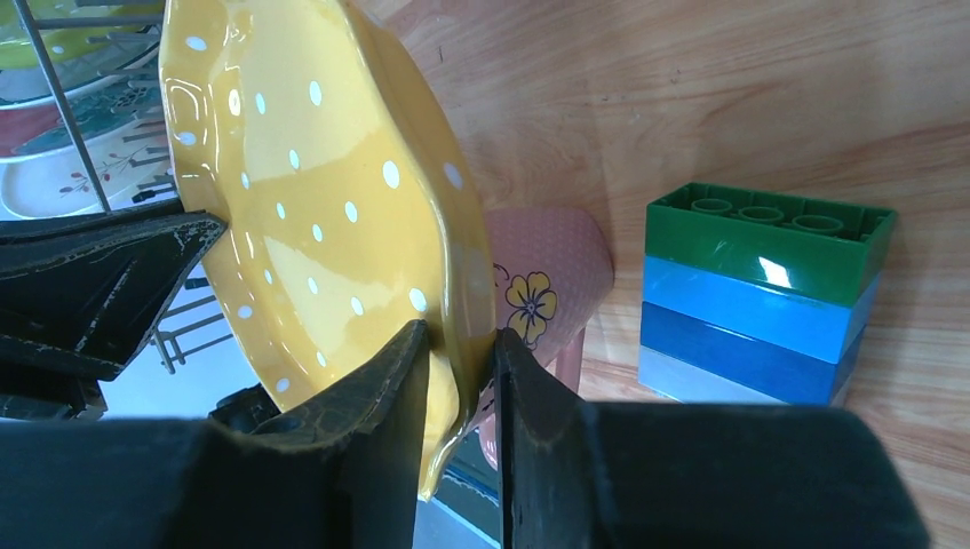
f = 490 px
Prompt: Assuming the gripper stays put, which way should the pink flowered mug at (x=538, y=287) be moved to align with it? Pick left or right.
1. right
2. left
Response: 2

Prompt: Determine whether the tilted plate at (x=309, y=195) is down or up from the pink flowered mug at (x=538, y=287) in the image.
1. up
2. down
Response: 1

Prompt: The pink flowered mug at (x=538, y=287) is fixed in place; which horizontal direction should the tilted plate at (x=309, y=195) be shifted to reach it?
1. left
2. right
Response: 2

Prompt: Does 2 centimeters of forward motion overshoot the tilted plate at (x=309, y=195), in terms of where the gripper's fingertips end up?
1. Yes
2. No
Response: 2

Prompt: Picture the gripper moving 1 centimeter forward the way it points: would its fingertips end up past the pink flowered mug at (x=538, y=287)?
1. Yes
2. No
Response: 2

